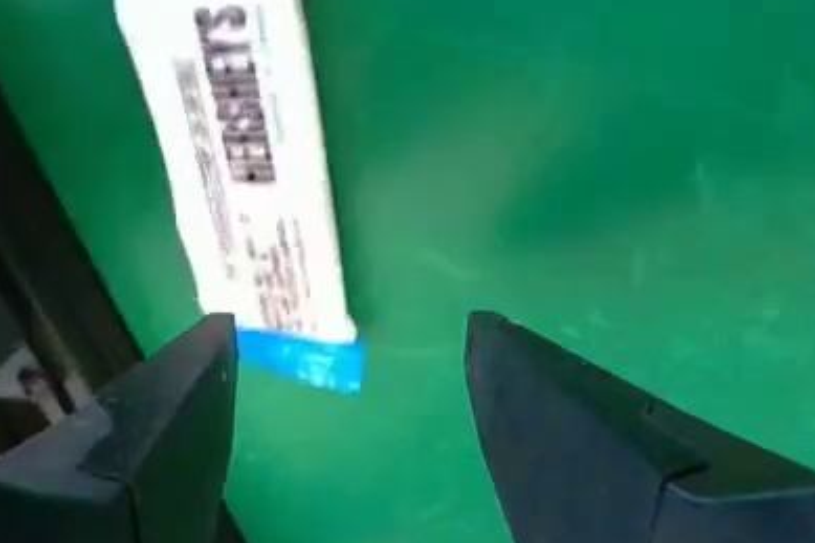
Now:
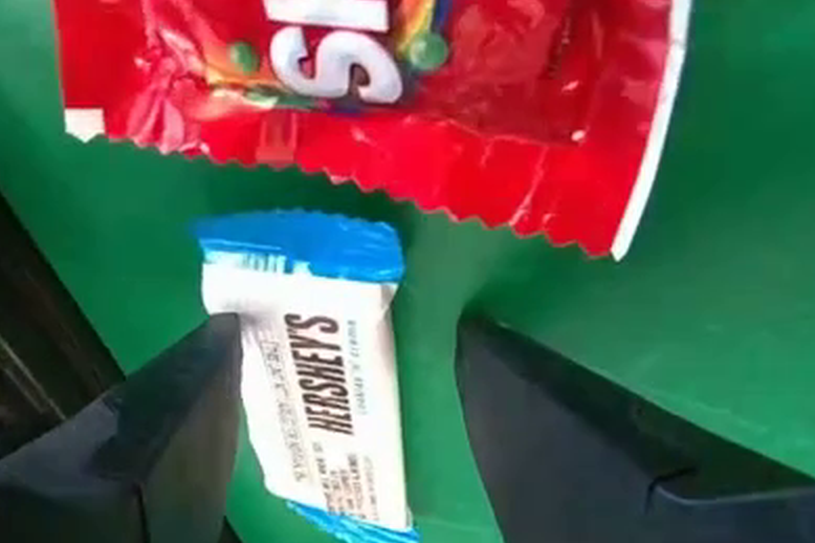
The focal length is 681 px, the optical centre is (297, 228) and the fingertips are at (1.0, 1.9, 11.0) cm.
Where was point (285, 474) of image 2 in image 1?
[216, 273]
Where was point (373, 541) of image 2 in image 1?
[314, 361]
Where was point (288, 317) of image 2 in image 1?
[198, 15]
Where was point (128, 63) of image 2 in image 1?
out of view
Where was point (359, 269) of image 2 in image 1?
out of view
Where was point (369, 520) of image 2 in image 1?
[308, 332]
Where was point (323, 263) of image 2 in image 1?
out of view
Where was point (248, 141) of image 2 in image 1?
out of view
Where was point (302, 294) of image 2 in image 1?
out of view
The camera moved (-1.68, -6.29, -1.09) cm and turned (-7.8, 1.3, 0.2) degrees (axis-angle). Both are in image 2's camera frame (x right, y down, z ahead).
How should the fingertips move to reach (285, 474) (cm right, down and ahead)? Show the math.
In image 1: (216, 273)
Lens distortion: small
Corrected for the turn = (216, 273) rotated by (7.8, -1.3, -0.2) degrees = (200, 180)
Parallax in y = 180 − 474 = -294 px
Pixels from centre = 180 − 228 = -48 px
Depth = (focal length × move down − pixels from centre × move ahead) ÷ parallax = (681 × (-6.29) − (-48) × (-1.09)) ÷ (-294) = (-4283.49 − 52.32) ÷ (-294) = -4335.81 ÷ (-294) = 14.7 cm
Right of the camera = (x − centre x) × depth ÷ focal length = (285 − 297) × 14.7 ÷ 681 = -0.3 cm
Down from the camera = (y − centre y) × depth ÷ focal length = (474 − 228) × 14.7 ÷ 681 = 5.3 cm
From the fingertips = (right, down, depth) − fingertips = (-0.3, 5.3, 14.7) − (1.0, 1.9, 11.0) = (-1.3, 3.4, 3.7) cm
If I closed now, would that point be between the fingertips? no
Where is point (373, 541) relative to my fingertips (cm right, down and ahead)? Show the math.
In image 1: (314, 361)
Lens distortion: small
Corrected for the turn = (314, 361) rotated by (7.8, -1.3, -0.2) degrees = (299, 267)
Parallax in y = 267 − 541 = -274 px
Pixels from centre = 267 − 228 = 39 px
Depth = (focal length × move down − pixels from centre × move ahead) ÷ parallax = (681 × (-6.29) − 39 × (-1.09)) ÷ (-274) = (-4283.49 − (-42.51)) ÷ (-274) = -4240.98 ÷ (-274) = 15.5 cm
Right of the camera = (x − centre x) × depth ÷ focal length = (373 − 297) × 15.5 ÷ 681 = 1.7 cm
Down from the camera = (y − centre y) × depth ÷ focal length = (541 − 228) × 15.5 ÷ 681 = 7.1 cm
From the fingertips = (right, down, depth) − fingertips = (1.7, 7.1, 15.5) − (1.0, 1.9, 11.0) = (0.7, 5.2, 4.5) cm
If I closed now, would that point be between the fingertips? no
